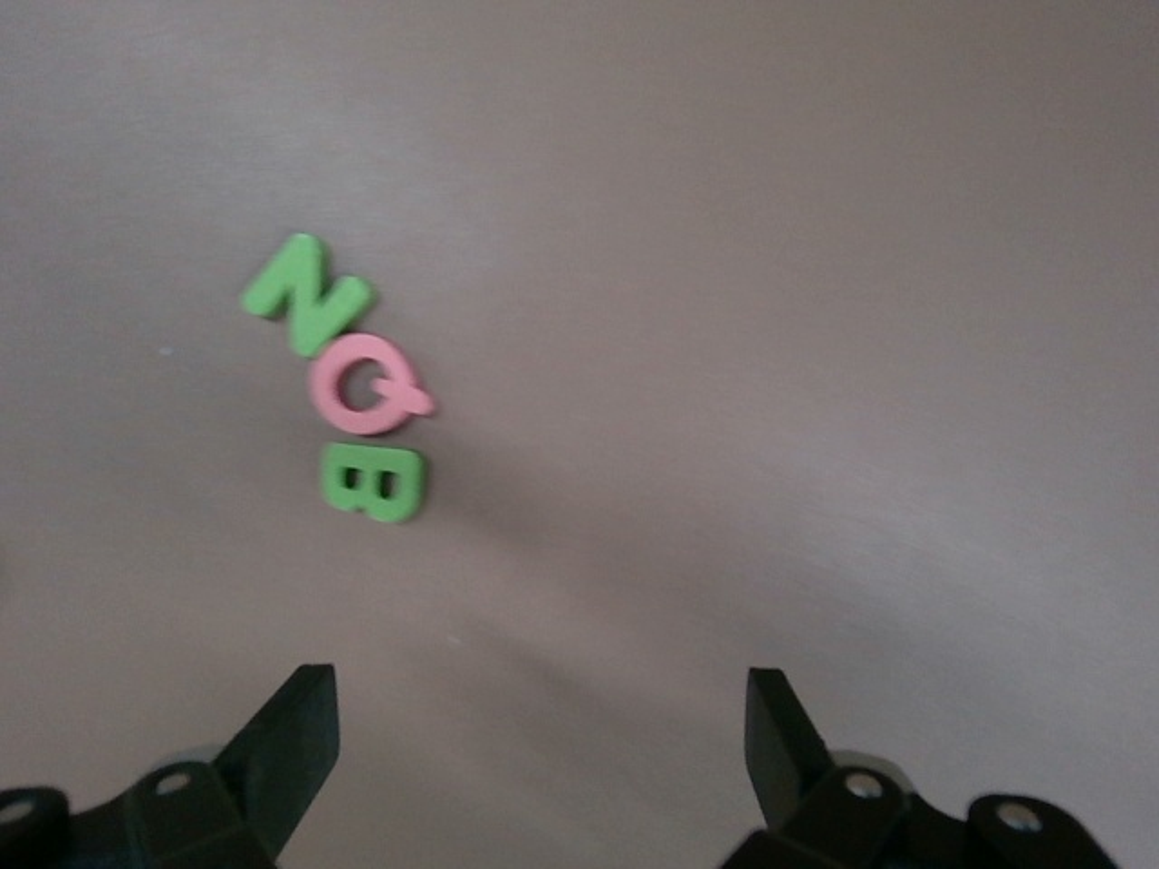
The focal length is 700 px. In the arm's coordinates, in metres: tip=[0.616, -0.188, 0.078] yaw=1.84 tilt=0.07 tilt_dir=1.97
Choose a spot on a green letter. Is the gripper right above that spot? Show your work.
Green letter: at (292, 279)
Spot straight below the gripper: (540, 601)
Gap right in the image ≈ -0.076 m
Gap up in the image ≈ 0.111 m
Image right, in the arm's axes = (cos(yaw), sin(yaw)) = (cos(1.84), sin(1.84)) = (-0.266, 0.964)
Image up, in the arm's axes = (-sin(yaw), cos(yaw)) = (-0.964, -0.266)
Move = gap right × image right + gap up × image up = -0.076 × (-0.266, 0.964) + 0.111 × (-0.964, -0.266) = (-0.087, -0.103) m
Goal = tip + move = (0.616, -0.188) + (-0.087, -0.103) = (0.529, -0.291) m
Length of the move = √((-0.087)² + (-0.103)²) = 0.135 m
Lined up (within 0.02 m)? 0.135 ≥ 0.02, so no
